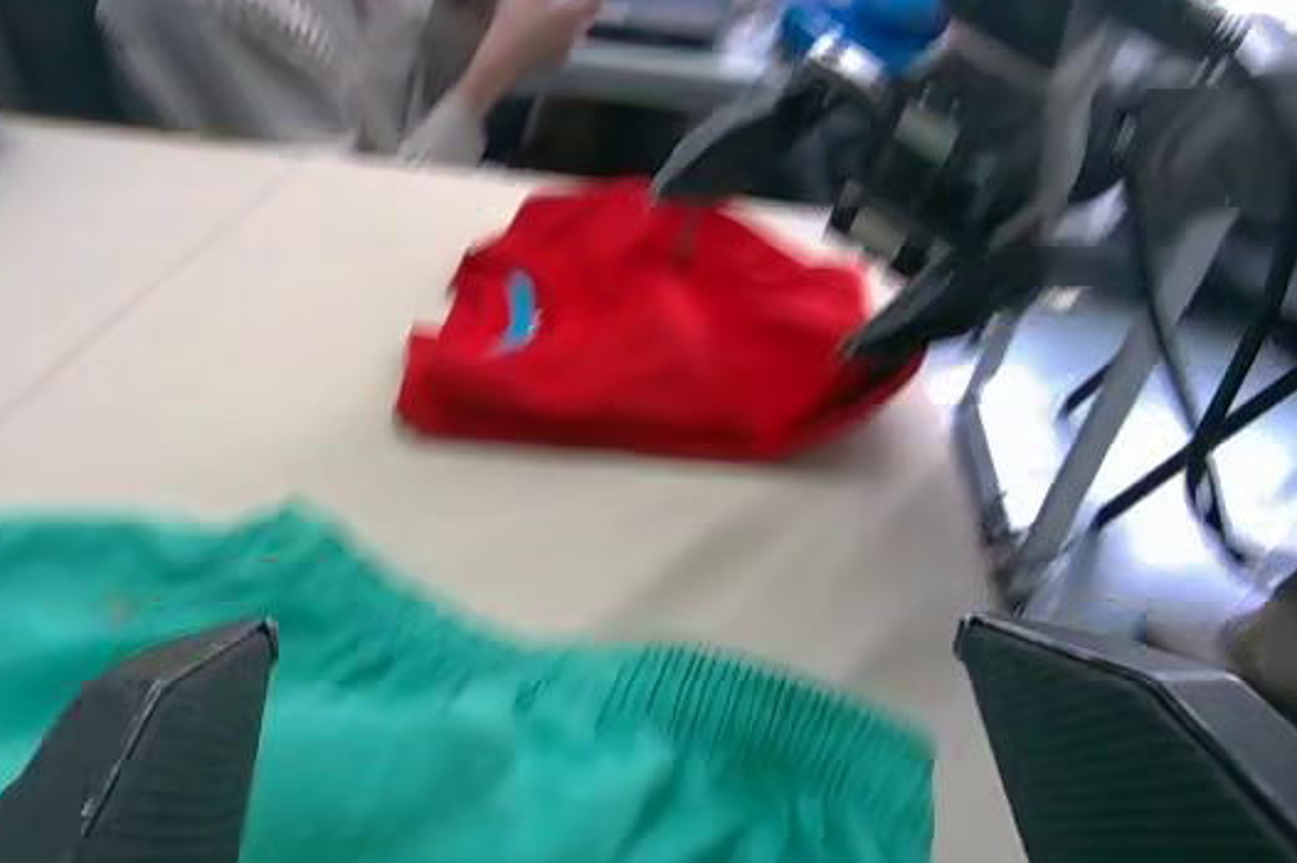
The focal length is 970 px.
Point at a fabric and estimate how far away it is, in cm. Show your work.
Pixel: (331, 57)
Edge pixels: (117, 66), (464, 66)
Size in pixels = 464 - 117 = 347 px
Real size ~ 33.9 cm
Distance from the camera = focal length * real size / size in pixels = 970 * 33.9 / 347 = 94.8 cm
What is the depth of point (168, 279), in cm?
56.1
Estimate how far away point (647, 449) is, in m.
0.421
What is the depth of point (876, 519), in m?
0.392
